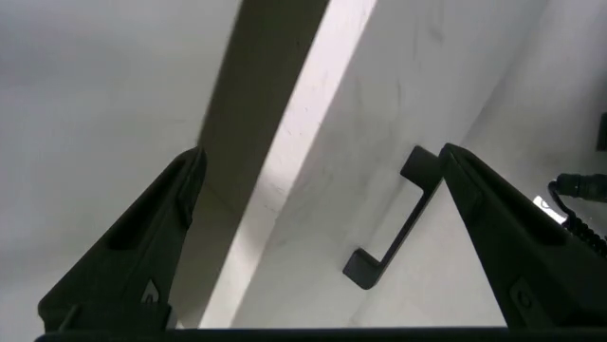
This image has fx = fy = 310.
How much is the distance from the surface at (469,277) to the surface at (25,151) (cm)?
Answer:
63.3
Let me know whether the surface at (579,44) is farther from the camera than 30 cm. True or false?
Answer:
true
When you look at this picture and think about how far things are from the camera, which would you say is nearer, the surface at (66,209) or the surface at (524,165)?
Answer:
surface at (66,209)
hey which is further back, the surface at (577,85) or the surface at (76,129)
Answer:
surface at (577,85)
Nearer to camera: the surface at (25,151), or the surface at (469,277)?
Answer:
surface at (25,151)
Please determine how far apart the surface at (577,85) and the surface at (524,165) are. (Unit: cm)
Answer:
13.6
